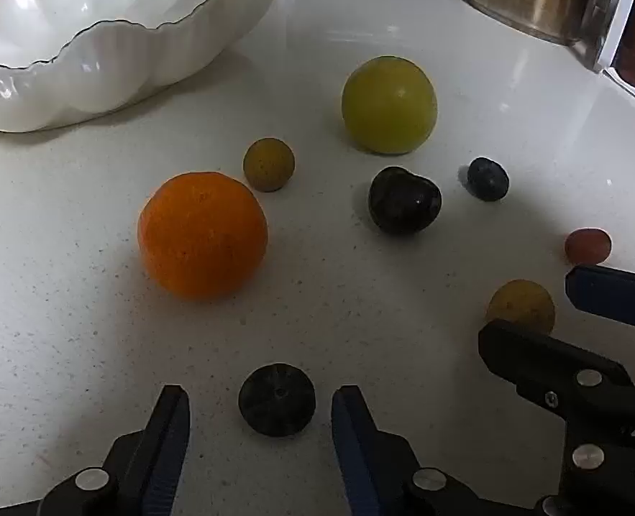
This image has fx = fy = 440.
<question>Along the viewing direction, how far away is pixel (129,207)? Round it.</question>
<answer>18 centimeters.</answer>
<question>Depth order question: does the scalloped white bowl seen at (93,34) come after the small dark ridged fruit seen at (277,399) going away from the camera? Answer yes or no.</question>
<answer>Yes.</answer>
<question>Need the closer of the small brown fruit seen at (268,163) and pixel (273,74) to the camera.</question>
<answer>The small brown fruit seen at (268,163).</answer>
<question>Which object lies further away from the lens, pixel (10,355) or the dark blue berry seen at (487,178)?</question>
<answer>The dark blue berry seen at (487,178).</answer>
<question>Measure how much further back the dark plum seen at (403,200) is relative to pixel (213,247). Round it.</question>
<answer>3 centimeters.</answer>
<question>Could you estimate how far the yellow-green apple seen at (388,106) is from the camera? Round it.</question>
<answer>19 centimeters.</answer>
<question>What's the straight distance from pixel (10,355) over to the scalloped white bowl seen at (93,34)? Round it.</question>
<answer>13 centimeters.</answer>
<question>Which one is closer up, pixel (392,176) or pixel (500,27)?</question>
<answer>Pixel (392,176).</answer>
